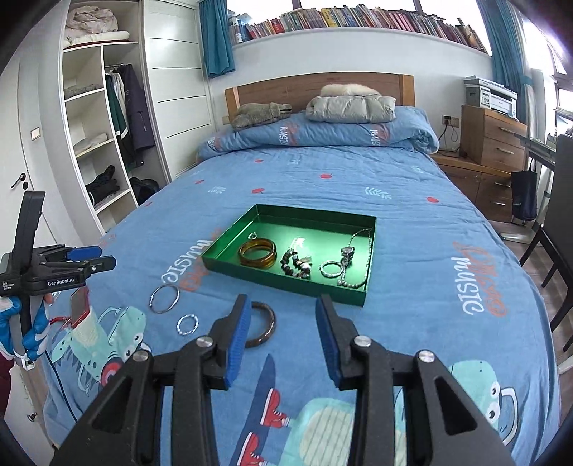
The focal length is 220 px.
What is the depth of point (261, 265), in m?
0.40
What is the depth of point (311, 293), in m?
0.33
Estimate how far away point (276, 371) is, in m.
0.24
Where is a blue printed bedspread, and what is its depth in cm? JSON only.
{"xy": [448, 290], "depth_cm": 28.8}
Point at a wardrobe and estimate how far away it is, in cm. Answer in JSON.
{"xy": [179, 109], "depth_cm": 140.5}
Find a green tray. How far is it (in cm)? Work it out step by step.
Location: (323, 232)
Opposite edges: (221, 235), (371, 262)
Size in the image = √((371 − 221)² + (262 − 235)²) = 152 px
Actual size ≈ 30.8 cm
Depth = focal length × actual size ÷ size in the image = 220 × 30.8 ÷ 152 = 44.6 cm
